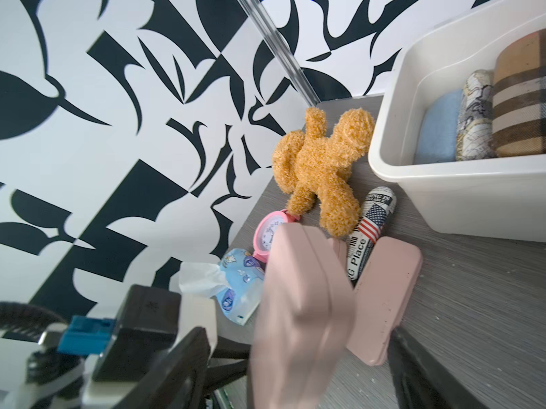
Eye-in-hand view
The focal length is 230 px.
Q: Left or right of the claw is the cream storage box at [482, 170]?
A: Right
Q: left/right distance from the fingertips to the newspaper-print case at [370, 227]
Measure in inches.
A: 4.2in right
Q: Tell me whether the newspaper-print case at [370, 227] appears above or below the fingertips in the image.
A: Above
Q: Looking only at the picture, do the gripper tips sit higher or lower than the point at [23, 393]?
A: Higher
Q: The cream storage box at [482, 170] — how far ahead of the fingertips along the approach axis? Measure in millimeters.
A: 112mm
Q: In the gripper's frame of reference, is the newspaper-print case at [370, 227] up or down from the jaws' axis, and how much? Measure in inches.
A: 4.2in down
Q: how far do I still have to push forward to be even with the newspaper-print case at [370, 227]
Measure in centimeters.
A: 25.8cm
